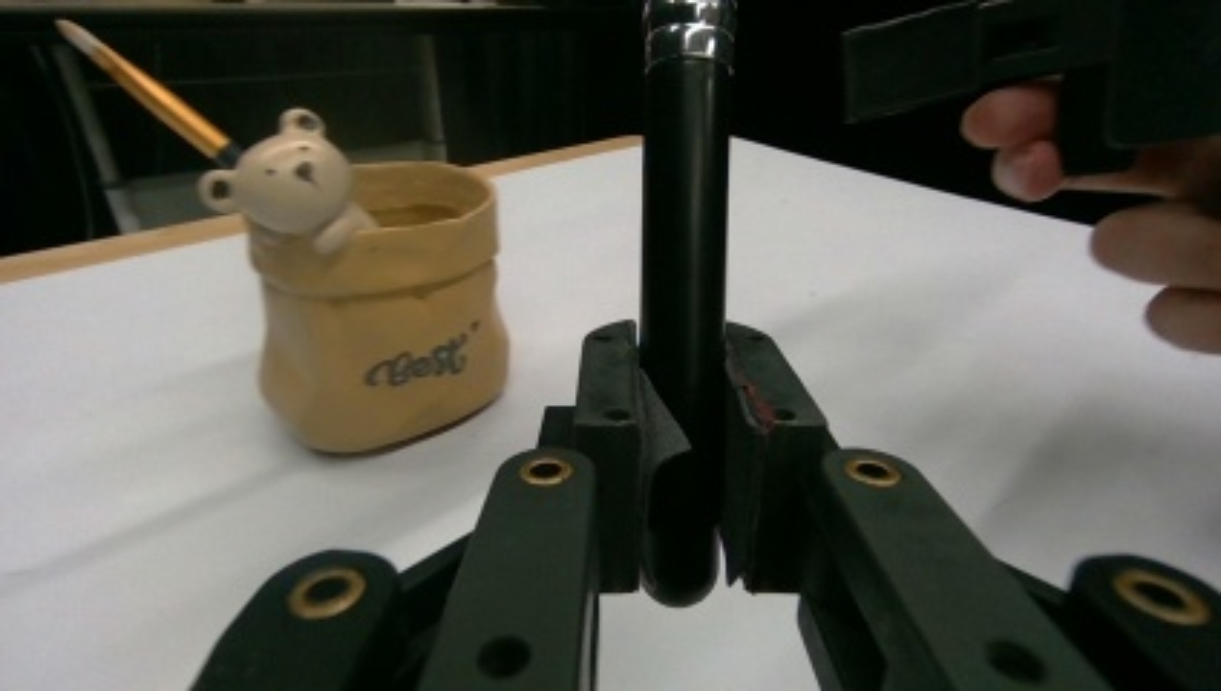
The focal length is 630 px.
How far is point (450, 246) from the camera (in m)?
0.187
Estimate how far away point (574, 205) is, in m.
0.425
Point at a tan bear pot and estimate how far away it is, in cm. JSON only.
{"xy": [384, 367], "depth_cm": 19.0}
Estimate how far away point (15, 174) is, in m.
1.309
